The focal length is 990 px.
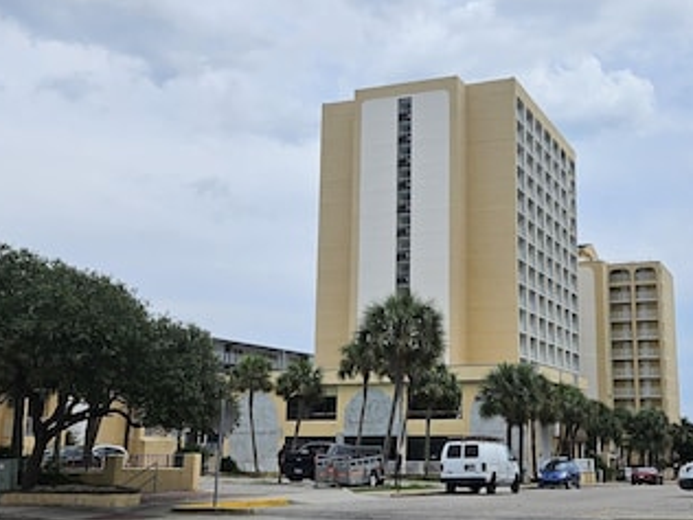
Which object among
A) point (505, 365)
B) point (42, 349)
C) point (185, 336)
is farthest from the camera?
point (505, 365)

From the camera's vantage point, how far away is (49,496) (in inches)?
1052

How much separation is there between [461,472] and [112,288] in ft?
58.1

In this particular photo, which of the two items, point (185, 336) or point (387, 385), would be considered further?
point (387, 385)

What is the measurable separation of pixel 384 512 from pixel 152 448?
41012 mm

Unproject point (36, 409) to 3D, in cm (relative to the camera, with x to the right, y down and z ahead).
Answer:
(-853, 413, 2867)

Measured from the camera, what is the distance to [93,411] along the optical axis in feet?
97.0

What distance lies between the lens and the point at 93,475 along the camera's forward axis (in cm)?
3388

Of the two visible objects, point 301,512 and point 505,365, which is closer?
point 301,512

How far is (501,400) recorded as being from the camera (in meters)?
63.6

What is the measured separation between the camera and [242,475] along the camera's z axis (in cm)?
5829

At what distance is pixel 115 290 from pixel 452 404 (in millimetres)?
46547

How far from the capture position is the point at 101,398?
1059 inches

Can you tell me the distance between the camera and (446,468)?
39244mm

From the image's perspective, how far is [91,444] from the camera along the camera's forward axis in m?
35.1

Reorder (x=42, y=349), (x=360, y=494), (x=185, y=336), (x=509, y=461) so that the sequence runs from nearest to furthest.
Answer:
(x=42, y=349) → (x=185, y=336) → (x=360, y=494) → (x=509, y=461)

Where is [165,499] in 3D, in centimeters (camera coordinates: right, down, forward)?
(-523, 700, 2992)

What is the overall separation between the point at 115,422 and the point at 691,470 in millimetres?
38300

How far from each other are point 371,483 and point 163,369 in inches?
713

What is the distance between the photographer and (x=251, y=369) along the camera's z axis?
66.2 m

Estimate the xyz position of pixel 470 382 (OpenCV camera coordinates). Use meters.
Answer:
(9.61, 9.50, 75.85)

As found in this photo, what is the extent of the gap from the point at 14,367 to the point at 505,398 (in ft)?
140

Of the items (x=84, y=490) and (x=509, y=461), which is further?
(x=509, y=461)
